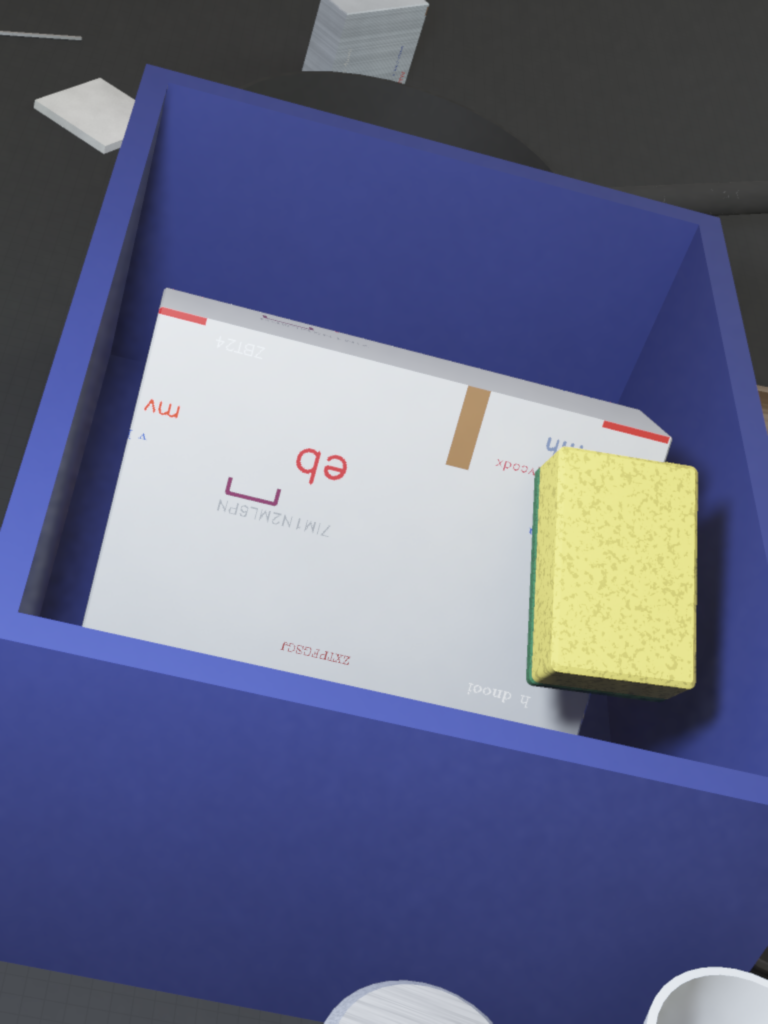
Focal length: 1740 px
Operator: Would you say the tile seen at (90,113) or the box seen at (341,509) is farther from the camera? Use a full sentence.
Robot: Out of the tile seen at (90,113) and the box seen at (341,509), the one further from the camera is the tile.
Operator: Work out which of the spot at (318,36) and the sponge seen at (613,576) is closer to the camera. Use a full sentence.
Robot: Of the spot at (318,36) and the sponge seen at (613,576), the lower depth value goes to the sponge seen at (613,576).
Operator: please estimate depth for the spot at (328,20)
Round it. Use a full sentence.
Robot: The spot at (328,20) lies at roughly 122 cm from the camera.
Operator: What's the depth of the spot at (482,854) in this frame? Round it. Use a full sentence.
Robot: The depth of the spot at (482,854) is 61 cm.
Operator: Compared with the spot at (402,129), is the spot at (591,325) closer to the camera? True or false?
Robot: true
Operator: Compute the depth of the spot at (727,978) in camera coordinates. Round it. Use a full sentence.
Robot: The distance from the camera to the spot at (727,978) is 61 cm.
Operator: depth of the spot at (740,869)
Round it. Use a full sentence.
Robot: The spot at (740,869) appears at a camera distance of 61 cm.
